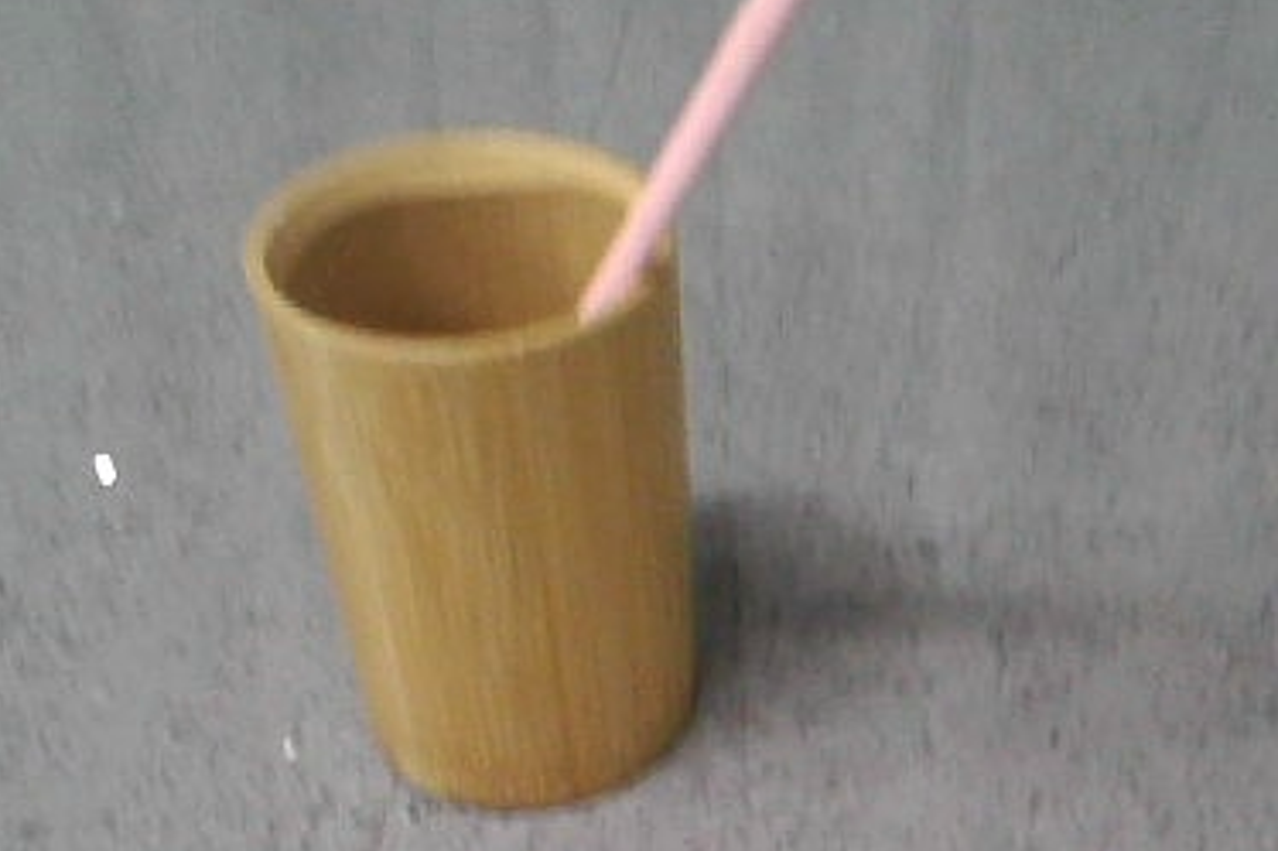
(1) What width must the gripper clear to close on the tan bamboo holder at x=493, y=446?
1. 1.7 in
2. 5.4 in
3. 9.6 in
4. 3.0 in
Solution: 4.
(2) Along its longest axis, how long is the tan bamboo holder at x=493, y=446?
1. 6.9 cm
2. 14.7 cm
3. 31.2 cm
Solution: 2.
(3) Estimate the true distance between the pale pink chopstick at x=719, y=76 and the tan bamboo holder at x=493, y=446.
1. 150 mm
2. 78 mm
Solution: 2.
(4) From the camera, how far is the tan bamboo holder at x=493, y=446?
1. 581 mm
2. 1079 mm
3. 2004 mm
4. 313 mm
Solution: 4.
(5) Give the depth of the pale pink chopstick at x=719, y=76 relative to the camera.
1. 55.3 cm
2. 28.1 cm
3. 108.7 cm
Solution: 2.
